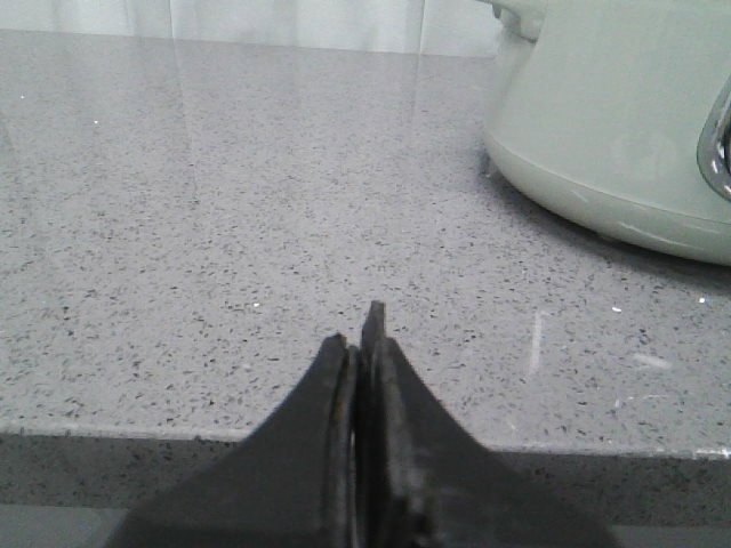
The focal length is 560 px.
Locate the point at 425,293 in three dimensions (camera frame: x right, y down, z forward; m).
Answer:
(0.027, 0.021, 0.255)

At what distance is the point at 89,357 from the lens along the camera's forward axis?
0.21m

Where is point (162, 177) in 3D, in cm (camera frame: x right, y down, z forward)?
(-12.7, -4.5, 35.1)

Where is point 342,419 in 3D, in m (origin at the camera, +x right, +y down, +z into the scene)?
(-0.004, 0.027, 0.089)

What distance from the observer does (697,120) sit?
23.7 centimetres

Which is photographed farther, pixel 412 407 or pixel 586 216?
pixel 586 216

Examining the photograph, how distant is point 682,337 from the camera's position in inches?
9.33

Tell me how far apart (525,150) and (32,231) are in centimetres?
25.9

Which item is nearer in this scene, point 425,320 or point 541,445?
point 541,445

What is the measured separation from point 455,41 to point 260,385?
64.0 centimetres

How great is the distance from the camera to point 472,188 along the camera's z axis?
14.27 inches

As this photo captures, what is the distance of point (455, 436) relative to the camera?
7.5 centimetres

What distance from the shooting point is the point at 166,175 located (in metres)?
0.35

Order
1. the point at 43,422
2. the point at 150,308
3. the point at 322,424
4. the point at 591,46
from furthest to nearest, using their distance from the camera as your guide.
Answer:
the point at 591,46, the point at 150,308, the point at 43,422, the point at 322,424

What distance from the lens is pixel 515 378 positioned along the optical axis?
21.0cm

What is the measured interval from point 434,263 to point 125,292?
0.14 m

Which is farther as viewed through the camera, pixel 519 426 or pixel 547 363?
pixel 547 363

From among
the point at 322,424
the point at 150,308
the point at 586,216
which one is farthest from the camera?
the point at 586,216

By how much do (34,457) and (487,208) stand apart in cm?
25.5

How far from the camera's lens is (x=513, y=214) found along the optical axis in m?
0.33

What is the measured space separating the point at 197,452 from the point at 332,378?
0.11 metres

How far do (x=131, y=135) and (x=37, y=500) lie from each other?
11.44 inches

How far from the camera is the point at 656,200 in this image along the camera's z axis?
257mm
